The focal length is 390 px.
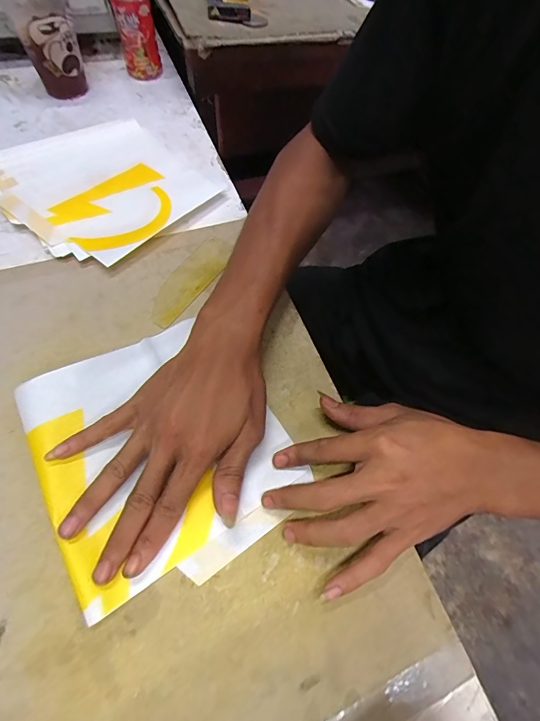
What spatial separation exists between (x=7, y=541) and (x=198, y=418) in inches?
5.96

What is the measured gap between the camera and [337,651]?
26.6cm

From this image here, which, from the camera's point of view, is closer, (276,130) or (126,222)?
(126,222)

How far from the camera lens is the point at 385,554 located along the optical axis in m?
0.267

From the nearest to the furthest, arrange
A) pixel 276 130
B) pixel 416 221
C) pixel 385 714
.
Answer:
1. pixel 385 714
2. pixel 276 130
3. pixel 416 221

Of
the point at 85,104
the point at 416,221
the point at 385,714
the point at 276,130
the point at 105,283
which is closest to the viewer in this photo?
the point at 385,714

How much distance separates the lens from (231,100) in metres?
0.584

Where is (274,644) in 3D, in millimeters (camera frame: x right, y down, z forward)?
(5, 176, 267)

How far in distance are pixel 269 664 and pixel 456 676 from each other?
0.386ft

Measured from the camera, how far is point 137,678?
0.853ft

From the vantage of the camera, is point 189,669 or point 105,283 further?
point 105,283

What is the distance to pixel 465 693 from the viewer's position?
259 mm

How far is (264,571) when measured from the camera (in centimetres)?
28.5

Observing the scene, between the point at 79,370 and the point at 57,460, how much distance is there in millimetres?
71

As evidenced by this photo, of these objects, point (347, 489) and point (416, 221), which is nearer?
point (347, 489)

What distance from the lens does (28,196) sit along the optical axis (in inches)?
17.77

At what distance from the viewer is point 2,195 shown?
440 millimetres

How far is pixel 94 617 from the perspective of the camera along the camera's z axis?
0.878 ft

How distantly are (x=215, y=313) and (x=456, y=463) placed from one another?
0.678ft

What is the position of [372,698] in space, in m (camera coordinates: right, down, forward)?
(0.064, 0.202, 0.256)

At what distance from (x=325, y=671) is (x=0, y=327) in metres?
0.376

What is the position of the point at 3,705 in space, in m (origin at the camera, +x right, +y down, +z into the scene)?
(-0.148, 0.191, 0.254)

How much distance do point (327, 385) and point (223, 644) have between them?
0.192 meters
